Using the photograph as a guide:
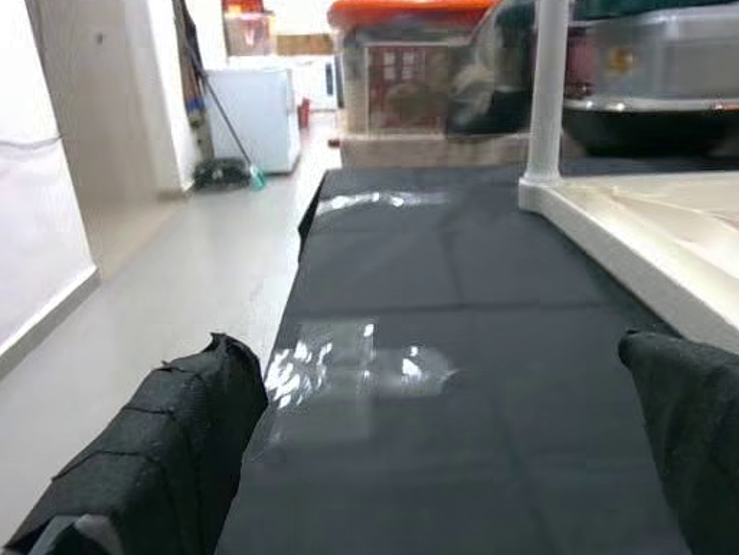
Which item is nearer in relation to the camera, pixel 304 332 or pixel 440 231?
pixel 304 332

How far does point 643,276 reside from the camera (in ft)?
1.579

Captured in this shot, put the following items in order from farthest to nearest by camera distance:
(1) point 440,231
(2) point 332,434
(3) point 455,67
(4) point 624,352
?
(3) point 455,67, (1) point 440,231, (2) point 332,434, (4) point 624,352

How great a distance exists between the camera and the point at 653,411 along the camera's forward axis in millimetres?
92

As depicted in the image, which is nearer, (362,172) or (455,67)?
(362,172)

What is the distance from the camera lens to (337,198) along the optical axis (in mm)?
836

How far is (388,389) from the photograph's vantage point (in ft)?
1.257

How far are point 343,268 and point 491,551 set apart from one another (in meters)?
0.365

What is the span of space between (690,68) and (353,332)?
858 mm

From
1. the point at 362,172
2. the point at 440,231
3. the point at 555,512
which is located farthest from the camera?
the point at 362,172

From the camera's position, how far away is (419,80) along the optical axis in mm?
1372

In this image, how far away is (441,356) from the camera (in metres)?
0.419

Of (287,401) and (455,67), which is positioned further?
(455,67)

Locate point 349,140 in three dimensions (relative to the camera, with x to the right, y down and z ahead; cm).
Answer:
(-4.3, -31.1, 137.0)

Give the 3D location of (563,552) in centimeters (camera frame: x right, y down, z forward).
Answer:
(8.7, 12.3, 25.2)

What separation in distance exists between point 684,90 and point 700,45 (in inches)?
2.83

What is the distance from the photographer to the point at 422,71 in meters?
1.366

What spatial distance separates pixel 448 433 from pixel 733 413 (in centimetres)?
27.6

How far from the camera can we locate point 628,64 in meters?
1.075

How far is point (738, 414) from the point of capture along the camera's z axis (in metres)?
0.071

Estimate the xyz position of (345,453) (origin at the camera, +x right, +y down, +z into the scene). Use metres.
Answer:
(-0.013, 0.099, 0.326)

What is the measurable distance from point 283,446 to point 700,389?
28.5cm

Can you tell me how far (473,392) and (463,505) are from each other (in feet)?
0.329
